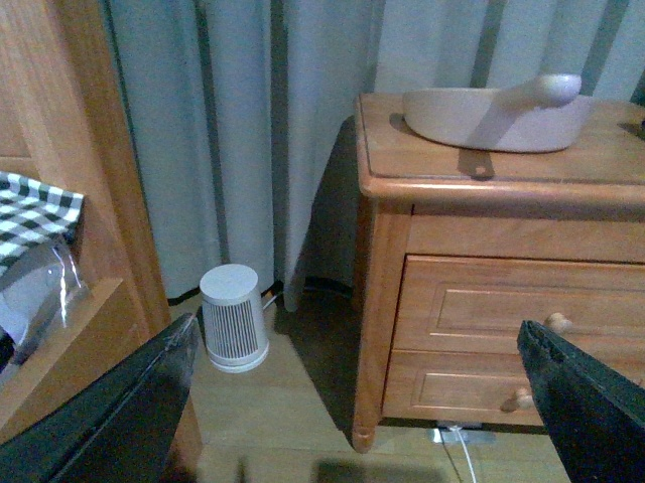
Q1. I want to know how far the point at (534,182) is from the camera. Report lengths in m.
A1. 0.385 m.

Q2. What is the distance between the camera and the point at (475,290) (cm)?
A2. 45.6 cm.

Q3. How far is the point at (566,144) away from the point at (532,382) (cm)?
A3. 44.9 cm.

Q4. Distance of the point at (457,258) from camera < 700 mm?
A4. Yes.

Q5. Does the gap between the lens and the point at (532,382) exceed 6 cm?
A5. Yes.

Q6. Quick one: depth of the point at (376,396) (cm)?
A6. 56.4 cm.

